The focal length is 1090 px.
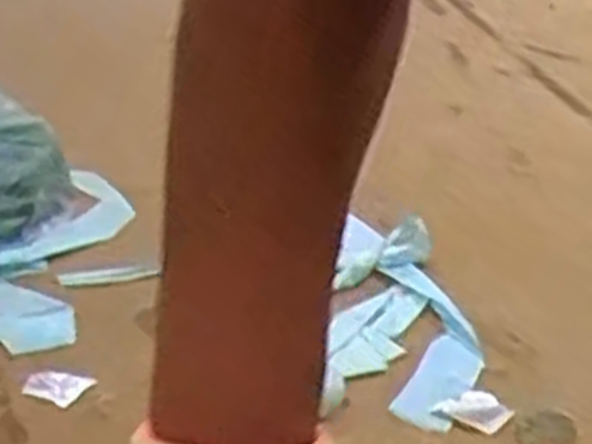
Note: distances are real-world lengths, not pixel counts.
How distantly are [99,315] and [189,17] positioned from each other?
1076mm

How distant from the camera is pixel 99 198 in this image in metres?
1.756

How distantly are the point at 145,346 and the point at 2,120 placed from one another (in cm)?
51.2

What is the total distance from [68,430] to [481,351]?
48.1 cm

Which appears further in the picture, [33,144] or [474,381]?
[33,144]

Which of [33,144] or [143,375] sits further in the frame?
[33,144]

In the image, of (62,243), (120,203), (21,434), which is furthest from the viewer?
(120,203)

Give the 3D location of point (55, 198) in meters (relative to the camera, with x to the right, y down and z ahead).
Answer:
(-0.365, -0.036, 1.670)

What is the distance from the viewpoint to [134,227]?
1719mm

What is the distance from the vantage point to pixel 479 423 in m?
1.216

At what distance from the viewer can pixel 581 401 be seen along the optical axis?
1279mm

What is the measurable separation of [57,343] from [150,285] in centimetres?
17.9

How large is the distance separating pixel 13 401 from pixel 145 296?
26.3cm

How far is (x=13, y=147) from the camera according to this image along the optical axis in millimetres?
1640

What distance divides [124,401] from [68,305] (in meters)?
0.248

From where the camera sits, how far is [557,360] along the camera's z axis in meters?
1.349

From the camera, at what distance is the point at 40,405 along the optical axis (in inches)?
48.54

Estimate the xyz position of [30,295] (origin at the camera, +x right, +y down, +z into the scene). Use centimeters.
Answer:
(-34.6, 9.6, 143.3)

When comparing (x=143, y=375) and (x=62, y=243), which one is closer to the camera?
(x=143, y=375)

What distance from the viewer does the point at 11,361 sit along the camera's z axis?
51.52 inches

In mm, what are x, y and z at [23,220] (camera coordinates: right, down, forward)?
(-390, -2, 1573)

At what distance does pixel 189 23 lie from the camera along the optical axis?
0.357 m

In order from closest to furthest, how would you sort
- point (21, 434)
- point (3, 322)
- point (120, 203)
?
point (21, 434) → point (3, 322) → point (120, 203)
